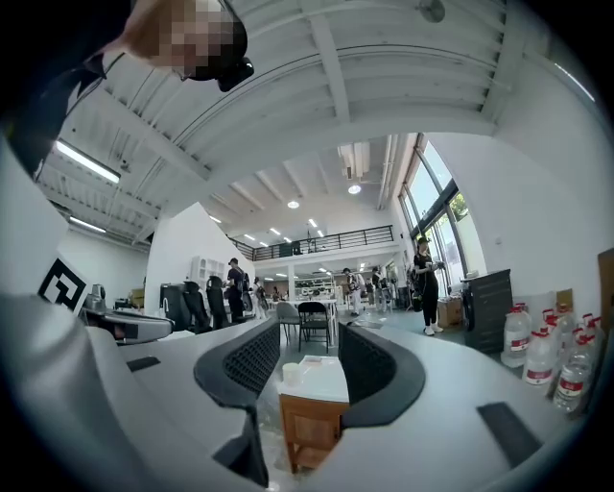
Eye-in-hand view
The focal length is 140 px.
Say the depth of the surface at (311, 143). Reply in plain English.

The surface at (311, 143) sits about 4.2 feet away.

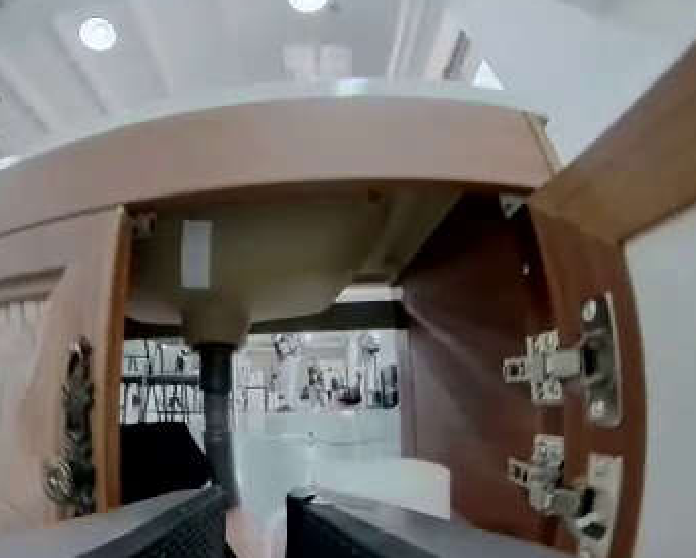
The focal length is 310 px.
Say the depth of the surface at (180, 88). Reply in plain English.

The surface at (180, 88) sits about 15.6 feet away.

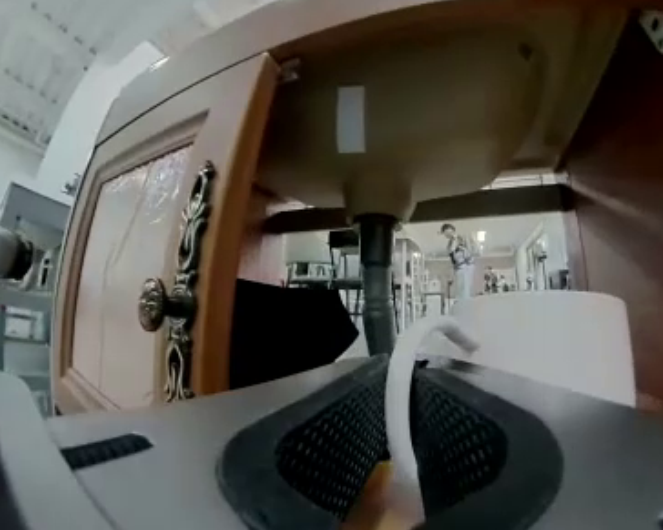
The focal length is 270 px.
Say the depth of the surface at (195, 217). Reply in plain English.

The surface at (195, 217) sits about 0.5 feet away.

